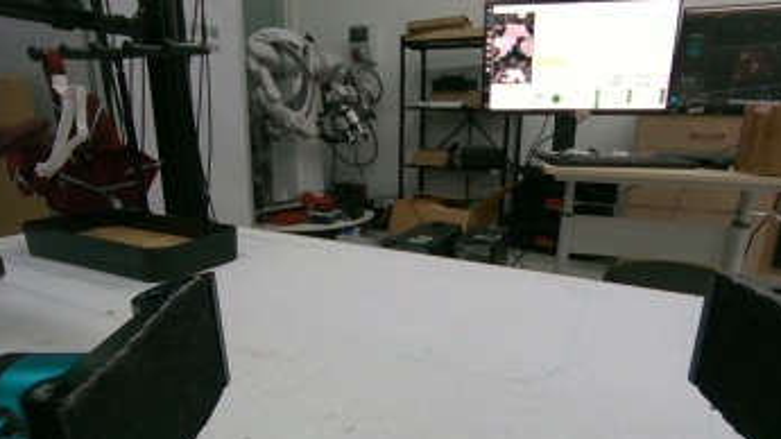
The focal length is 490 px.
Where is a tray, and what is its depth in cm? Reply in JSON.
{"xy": [143, 254], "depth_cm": 39.5}
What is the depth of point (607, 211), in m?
2.536
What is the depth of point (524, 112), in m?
1.694
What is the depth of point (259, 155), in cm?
304.4
